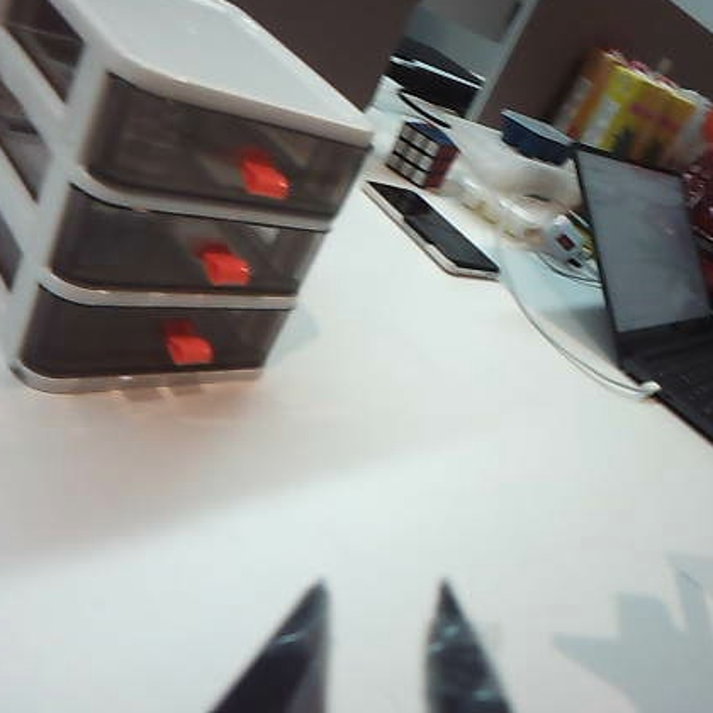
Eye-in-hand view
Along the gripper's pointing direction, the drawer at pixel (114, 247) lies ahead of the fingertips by 0.23 m.
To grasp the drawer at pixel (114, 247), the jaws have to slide left.
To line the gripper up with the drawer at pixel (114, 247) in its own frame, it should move 0.14 m left and 0.06 m down.
